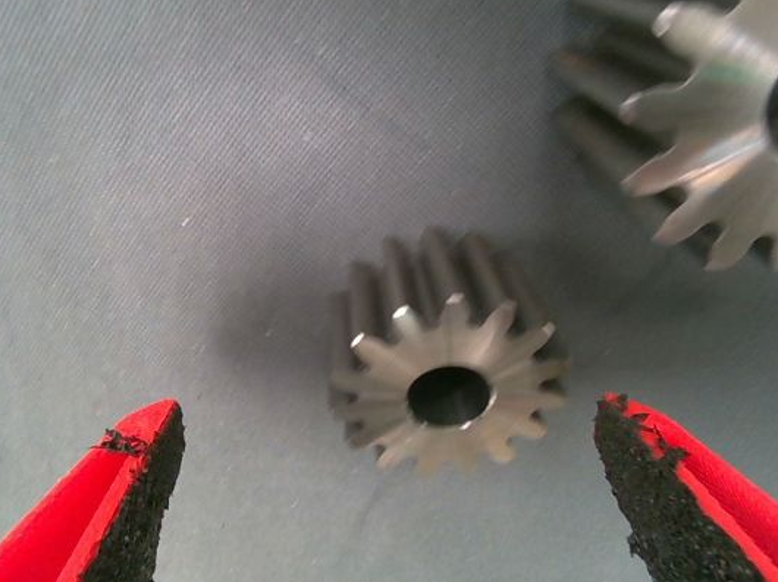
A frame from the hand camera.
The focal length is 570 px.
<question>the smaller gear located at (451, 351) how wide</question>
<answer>That'd be about 41 millimeters.</answer>
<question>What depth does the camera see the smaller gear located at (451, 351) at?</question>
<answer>I'd say 95 millimeters.</answer>
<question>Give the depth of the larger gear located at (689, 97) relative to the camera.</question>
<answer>Close to 69 millimeters.</answer>
